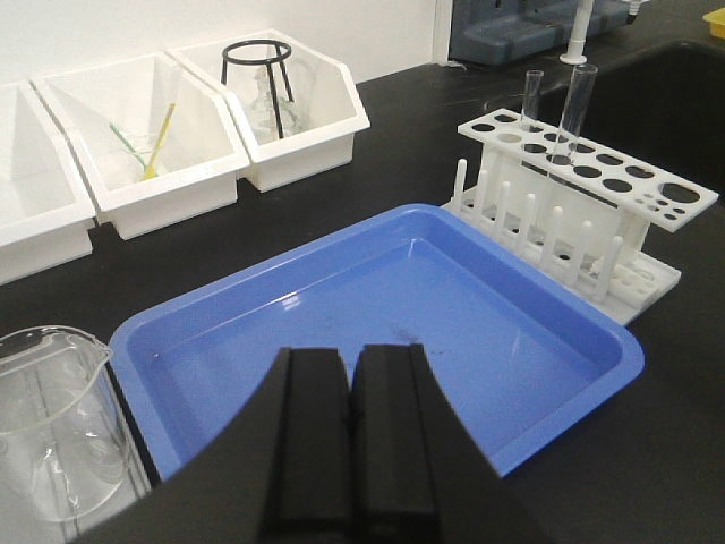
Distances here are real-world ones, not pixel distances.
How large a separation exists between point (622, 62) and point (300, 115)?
1.954ft

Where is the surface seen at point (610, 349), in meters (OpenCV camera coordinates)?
(0.195, 0.076, 0.414)

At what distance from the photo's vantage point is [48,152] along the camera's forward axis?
1.778 ft

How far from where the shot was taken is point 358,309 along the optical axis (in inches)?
19.00

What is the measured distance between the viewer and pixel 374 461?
0.086 m

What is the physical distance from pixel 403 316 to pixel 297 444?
38.7cm

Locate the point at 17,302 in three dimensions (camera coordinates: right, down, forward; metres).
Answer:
(-0.297, 0.049, 0.504)

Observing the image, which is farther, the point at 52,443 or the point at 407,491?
the point at 52,443

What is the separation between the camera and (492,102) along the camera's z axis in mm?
836

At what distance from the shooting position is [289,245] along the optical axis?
22.23 inches

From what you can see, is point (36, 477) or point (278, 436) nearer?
point (278, 436)

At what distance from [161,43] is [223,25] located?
0.087 meters

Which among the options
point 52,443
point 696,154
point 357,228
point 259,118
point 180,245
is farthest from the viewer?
point 696,154

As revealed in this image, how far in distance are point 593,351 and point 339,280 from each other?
219 millimetres

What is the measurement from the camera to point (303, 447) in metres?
0.093

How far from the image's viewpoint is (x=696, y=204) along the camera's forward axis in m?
0.437

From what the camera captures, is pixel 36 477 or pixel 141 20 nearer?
pixel 36 477

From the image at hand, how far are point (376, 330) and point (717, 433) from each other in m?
0.251

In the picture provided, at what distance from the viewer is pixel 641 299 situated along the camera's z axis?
18.38 inches

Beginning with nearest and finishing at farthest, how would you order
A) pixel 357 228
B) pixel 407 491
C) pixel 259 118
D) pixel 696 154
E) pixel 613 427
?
pixel 407 491
pixel 613 427
pixel 357 228
pixel 259 118
pixel 696 154

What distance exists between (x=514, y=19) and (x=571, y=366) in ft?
2.508

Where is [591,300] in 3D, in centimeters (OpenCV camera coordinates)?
(20.8, 4.5, 47.6)

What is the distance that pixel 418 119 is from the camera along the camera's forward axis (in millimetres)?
798
